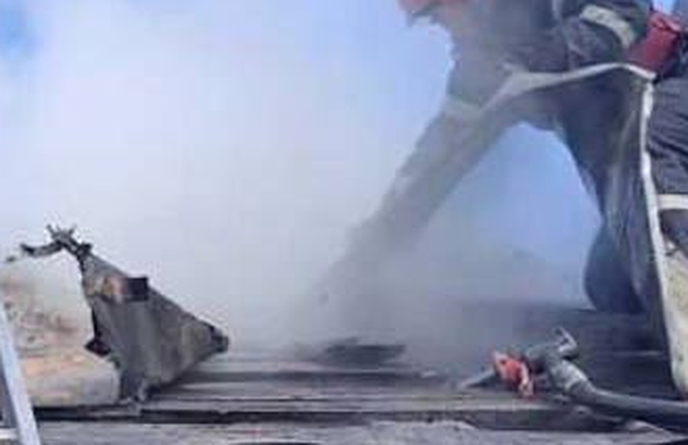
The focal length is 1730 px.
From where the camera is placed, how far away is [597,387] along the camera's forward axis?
4.12m

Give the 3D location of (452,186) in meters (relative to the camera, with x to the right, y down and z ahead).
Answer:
(0.39, -0.13, 6.29)

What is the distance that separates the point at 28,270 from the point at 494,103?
1.54 meters

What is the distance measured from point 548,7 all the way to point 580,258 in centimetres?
137

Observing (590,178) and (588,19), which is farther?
(588,19)

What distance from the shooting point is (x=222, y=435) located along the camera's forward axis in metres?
3.19

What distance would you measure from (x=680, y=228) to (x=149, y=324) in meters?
1.95

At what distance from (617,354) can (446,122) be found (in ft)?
5.86

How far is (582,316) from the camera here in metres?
5.42

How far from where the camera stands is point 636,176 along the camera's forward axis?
4.53 metres

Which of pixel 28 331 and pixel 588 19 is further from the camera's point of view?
pixel 588 19

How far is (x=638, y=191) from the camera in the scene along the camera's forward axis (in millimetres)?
4506

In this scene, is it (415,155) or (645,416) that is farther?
(415,155)

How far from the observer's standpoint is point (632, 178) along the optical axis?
455 cm

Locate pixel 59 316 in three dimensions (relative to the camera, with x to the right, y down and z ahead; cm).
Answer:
(-82, 27, 498)

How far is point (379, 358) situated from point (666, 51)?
1.97m

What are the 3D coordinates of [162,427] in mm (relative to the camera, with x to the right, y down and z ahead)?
(-347, 392, 3290)

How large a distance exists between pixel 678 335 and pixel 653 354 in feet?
1.47

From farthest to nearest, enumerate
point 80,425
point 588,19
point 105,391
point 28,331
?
point 588,19, point 28,331, point 105,391, point 80,425

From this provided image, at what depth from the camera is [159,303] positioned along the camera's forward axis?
13.8 feet

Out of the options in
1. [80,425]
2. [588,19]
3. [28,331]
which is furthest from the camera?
[588,19]

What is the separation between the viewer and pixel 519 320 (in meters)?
5.49

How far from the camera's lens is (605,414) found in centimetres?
365
